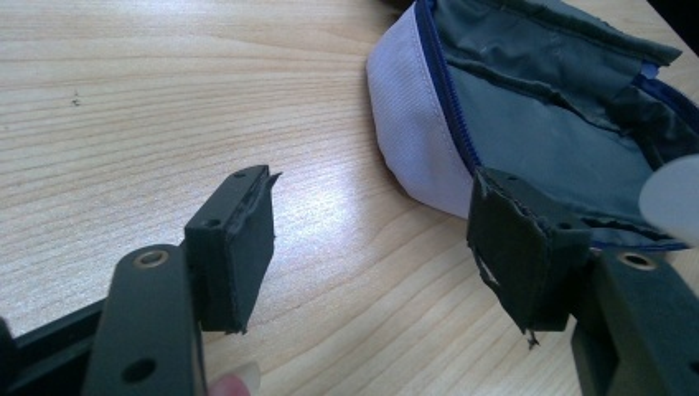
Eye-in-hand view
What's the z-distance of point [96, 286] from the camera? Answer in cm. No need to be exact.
10 centimetres.
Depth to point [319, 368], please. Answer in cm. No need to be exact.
The camera is 11 centimetres from point [319, 368].
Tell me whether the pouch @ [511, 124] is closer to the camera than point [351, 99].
no
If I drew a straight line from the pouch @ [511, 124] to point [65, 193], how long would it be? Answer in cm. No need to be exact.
approx 21 centimetres
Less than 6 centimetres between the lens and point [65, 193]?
no
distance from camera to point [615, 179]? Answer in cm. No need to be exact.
It's about 22 centimetres away.
